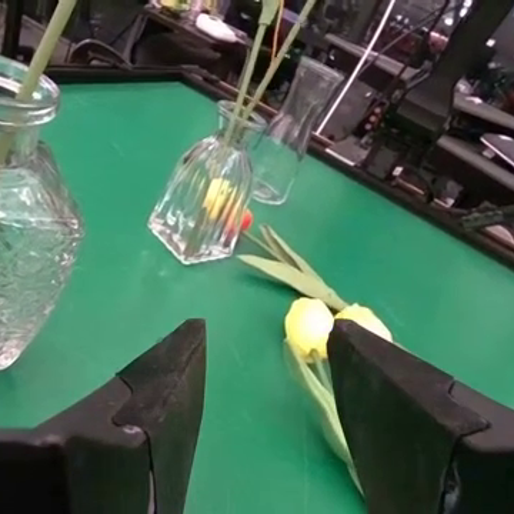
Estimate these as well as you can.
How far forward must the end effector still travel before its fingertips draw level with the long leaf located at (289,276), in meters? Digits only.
0.239
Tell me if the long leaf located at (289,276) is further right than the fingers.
Yep
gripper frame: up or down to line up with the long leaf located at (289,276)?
down
